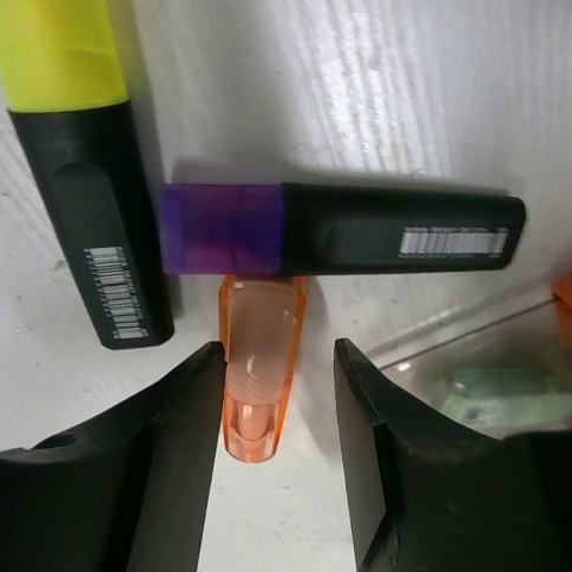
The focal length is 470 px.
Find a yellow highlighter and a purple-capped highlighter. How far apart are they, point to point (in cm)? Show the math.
Yellow highlighter: pixel (53, 47), depth ≈ 9.6 cm
Purple-capped highlighter: pixel (288, 229), depth ≈ 12.5 cm
Gap in the image plane ≈ 5.9 cm
Depth gap = 12.5 − 9.6 = 2.9 cm
Straight-line distance = √(gap in the image plane² + depth gap²) = √(5.9² + 2.9²) = 6.6 cm
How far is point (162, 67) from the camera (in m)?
0.115
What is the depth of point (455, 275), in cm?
15.7
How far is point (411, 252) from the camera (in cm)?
13.4
